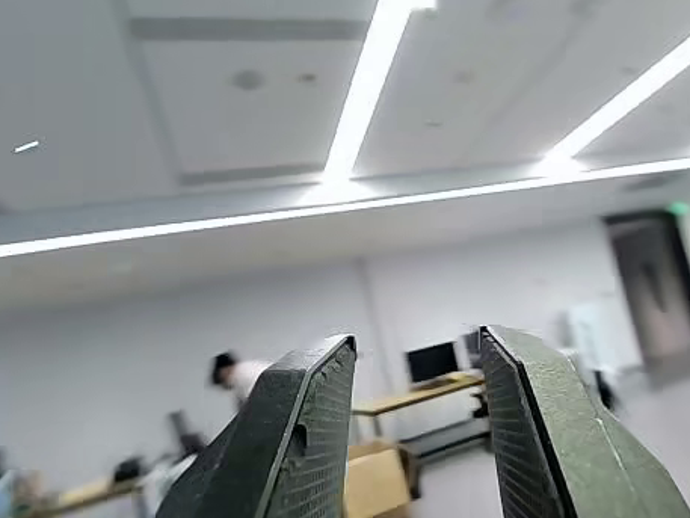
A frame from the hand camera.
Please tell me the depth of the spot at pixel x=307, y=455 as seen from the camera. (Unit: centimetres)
Its depth is about 6.7 centimetres.
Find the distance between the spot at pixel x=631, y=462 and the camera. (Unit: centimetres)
5.3 centimetres from the camera.
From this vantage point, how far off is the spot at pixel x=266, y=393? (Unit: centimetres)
Looks like 7.1 centimetres.
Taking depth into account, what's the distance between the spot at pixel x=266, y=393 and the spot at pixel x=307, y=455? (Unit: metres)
Close to 0.012 metres.
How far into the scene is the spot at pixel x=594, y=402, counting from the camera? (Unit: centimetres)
Depth: 6.2 centimetres.
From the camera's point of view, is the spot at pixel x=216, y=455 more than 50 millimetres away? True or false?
true
